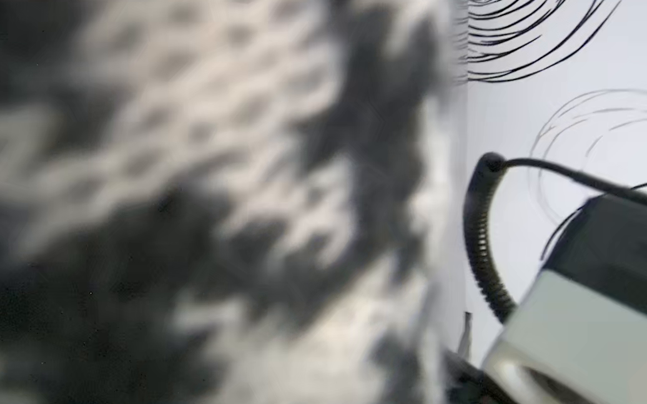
Question: Please tell me the depth of the spot at pixel x=468, y=135 as seen from the camera. (in meters) No need to be exact.
Answer: Somewhere near 0.74m.

Question: Please tell me the depth of the spot at pixel x=636, y=92 as seen from the camera. (in meters) No need to be exact.
Answer: Somewhere near 0.66m.

Question: Please tell me the depth of the spot at pixel x=484, y=70 as seen from the camera. (in meters) No need to be exact.
Answer: Somewhere near 0.72m.

Question: Please tell me the depth of the spot at pixel x=599, y=27 as seen from the camera. (in meters) No need to be exact.
Answer: Somewhere near 0.66m.

Question: Please tell me the depth of the spot at pixel x=507, y=103 as seen from the camera. (in meters) No need to be exact.
Answer: Somewhere near 0.72m.

